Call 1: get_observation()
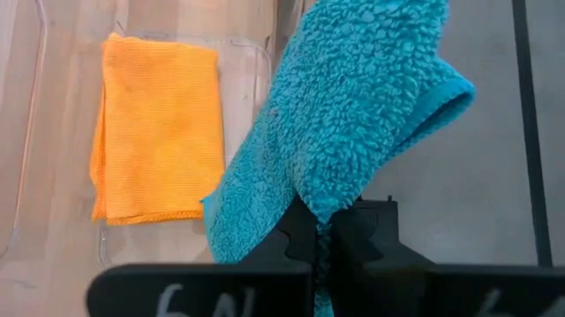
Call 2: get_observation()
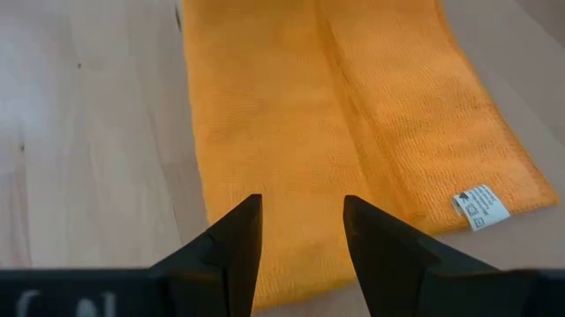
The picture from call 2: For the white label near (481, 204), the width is 2.3 cm.
